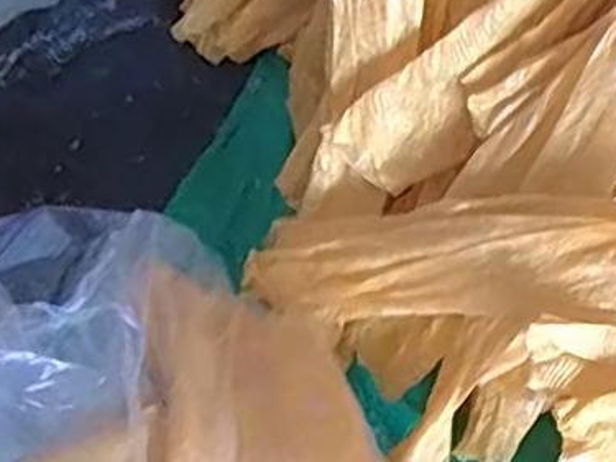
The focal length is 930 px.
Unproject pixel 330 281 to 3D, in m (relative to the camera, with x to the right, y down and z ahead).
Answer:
(0.017, 0.036, 0.667)

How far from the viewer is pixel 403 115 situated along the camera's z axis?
640 mm

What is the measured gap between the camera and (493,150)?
1.980ft

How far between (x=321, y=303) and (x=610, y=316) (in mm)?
216

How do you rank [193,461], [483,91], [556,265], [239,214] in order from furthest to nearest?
[239,214] → [483,91] → [556,265] → [193,461]

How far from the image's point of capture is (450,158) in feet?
2.117

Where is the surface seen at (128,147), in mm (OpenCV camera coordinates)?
(-162, -76, 867)

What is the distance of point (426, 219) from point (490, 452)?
184 mm

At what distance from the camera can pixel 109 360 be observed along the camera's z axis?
0.501m

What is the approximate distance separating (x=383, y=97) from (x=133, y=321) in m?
0.246

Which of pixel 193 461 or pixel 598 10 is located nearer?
pixel 193 461

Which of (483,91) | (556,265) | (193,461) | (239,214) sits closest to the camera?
(193,461)

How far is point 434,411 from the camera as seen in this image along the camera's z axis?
62.0 cm

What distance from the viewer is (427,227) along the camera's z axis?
24.59 inches

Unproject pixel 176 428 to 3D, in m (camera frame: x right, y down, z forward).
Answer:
(-0.071, 0.107, 0.508)

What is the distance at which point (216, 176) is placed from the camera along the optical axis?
0.837 m

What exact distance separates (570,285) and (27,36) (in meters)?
0.589

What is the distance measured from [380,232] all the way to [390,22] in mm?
144

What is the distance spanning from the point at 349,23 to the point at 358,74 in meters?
0.035

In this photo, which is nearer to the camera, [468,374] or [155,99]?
[468,374]

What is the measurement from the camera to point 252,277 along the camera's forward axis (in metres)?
0.708

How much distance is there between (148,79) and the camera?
2.904 feet

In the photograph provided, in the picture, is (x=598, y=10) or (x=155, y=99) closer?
(x=598, y=10)
